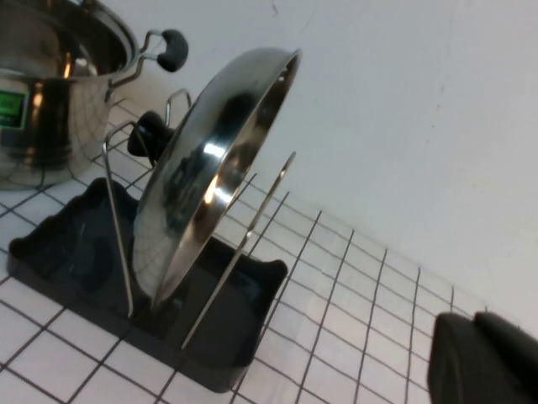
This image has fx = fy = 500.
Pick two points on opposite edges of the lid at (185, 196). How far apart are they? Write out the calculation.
Real size ≈ 18.2 cm
Opposite edges: (137, 281), (271, 48)
Size in the image = √((271 − 137)² + (281 − 48)²) = 269 px
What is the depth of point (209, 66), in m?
0.617
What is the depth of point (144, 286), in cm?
33.2
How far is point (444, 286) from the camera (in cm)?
65.5
